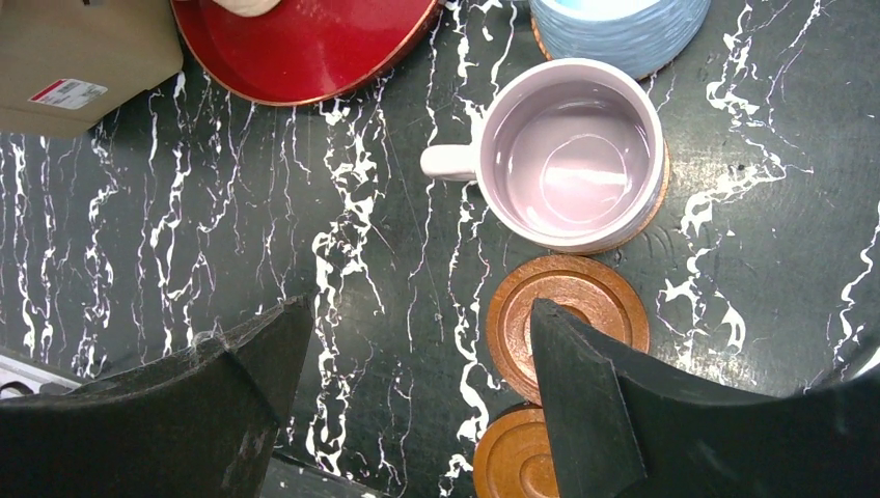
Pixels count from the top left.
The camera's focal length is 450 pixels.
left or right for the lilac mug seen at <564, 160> Right
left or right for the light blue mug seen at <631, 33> Right
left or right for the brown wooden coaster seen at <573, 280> Right
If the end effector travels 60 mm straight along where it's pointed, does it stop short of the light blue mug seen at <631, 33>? Yep
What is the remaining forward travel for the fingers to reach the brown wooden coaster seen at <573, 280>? About 9.7 cm
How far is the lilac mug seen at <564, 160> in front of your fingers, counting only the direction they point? About 16.0 cm
